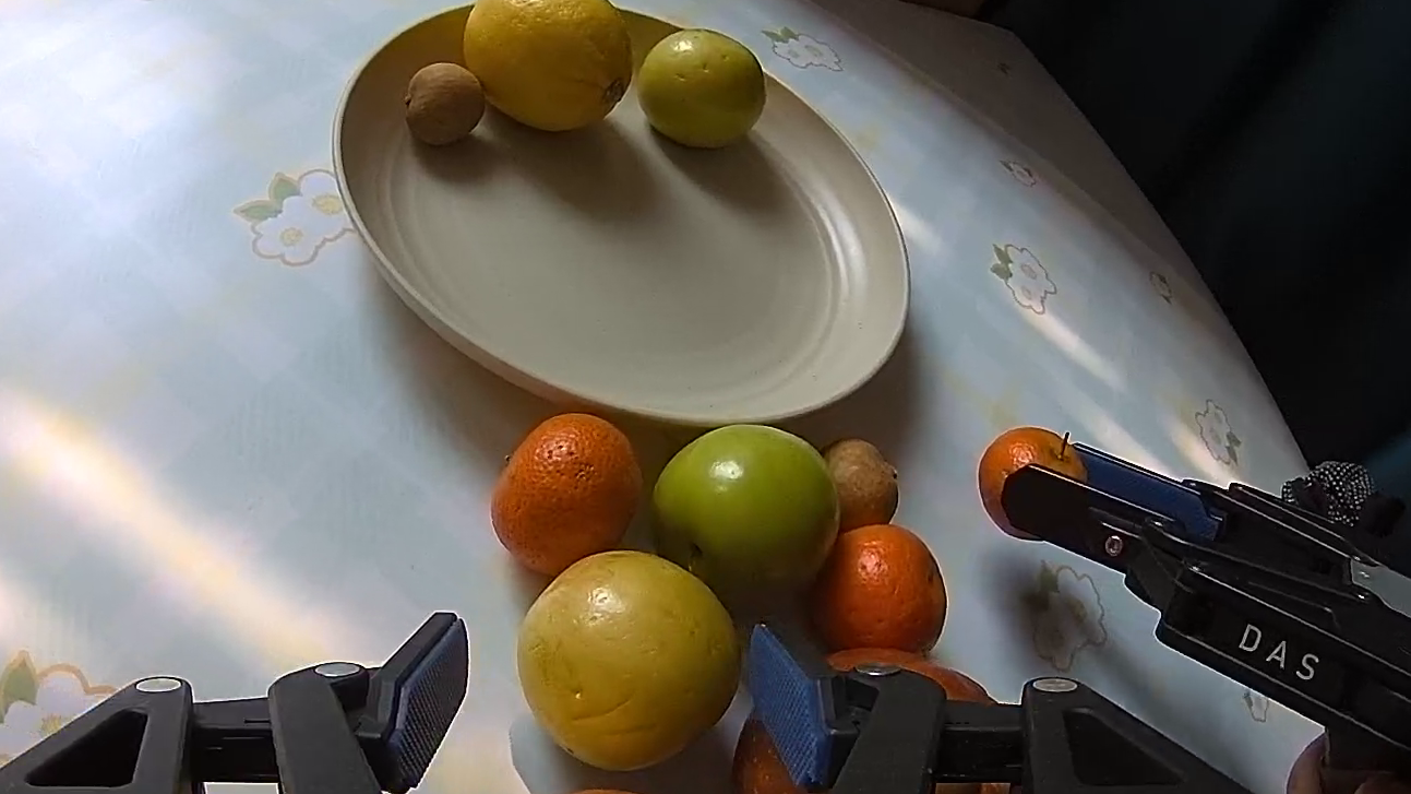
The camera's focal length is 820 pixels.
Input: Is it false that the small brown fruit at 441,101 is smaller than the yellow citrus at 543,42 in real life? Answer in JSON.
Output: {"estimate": "no"}
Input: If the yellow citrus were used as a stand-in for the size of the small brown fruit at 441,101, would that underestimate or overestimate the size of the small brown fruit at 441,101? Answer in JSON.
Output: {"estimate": "overestimate"}
